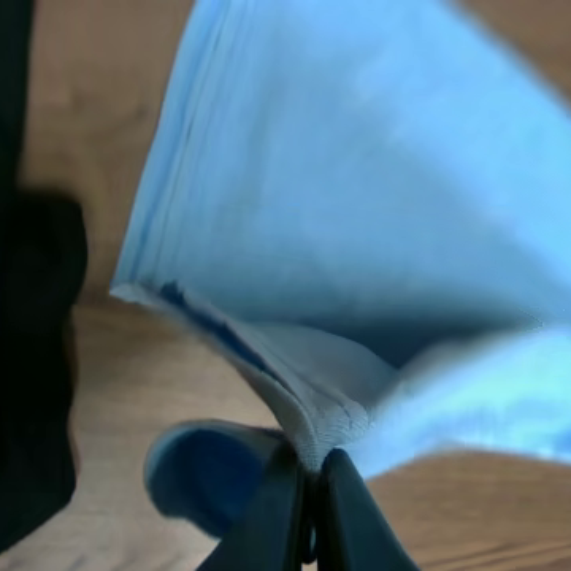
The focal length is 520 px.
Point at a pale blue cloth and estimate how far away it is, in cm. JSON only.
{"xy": [482, 272], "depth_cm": 37.0}
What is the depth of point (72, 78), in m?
0.287
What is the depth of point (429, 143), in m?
0.345
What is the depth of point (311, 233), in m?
0.334
